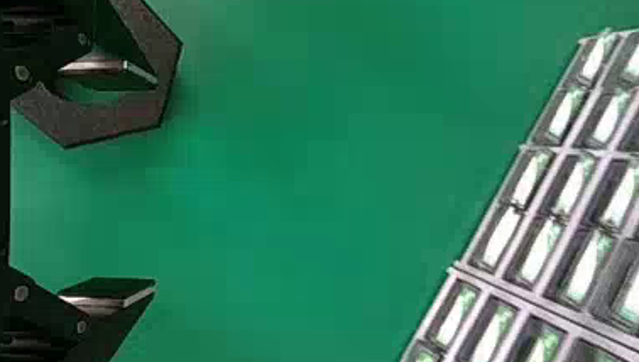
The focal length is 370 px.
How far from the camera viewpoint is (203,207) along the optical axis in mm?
336

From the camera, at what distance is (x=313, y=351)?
36.9cm

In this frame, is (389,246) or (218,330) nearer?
(218,330)

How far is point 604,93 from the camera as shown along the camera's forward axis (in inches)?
15.48

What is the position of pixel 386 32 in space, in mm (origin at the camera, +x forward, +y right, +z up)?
(383, 70, 155)

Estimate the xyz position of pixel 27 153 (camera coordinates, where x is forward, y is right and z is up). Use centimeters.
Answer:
(29.3, -23.8, 2.3)

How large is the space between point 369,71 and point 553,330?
29.0 cm

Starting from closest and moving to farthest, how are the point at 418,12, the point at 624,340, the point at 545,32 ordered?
1. the point at 624,340
2. the point at 418,12
3. the point at 545,32

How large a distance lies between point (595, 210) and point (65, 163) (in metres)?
0.474

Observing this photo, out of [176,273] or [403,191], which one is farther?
[403,191]

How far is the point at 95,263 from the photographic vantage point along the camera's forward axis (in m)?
0.311

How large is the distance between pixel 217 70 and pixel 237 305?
22.2 cm

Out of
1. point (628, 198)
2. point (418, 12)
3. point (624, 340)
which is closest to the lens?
point (624, 340)

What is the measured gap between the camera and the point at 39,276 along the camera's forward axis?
30.1 cm

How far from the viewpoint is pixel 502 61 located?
1.399 feet

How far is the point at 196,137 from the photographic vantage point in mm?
333

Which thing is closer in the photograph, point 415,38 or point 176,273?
point 176,273

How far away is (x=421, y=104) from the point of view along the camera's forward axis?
39.8 cm

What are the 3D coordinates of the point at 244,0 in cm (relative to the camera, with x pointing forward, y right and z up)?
(34.0, -7.0, 16.8)

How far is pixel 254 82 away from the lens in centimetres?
34.6

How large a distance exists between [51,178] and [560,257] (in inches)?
17.87

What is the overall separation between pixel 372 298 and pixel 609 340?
199 mm

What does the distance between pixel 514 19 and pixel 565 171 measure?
0.616 ft
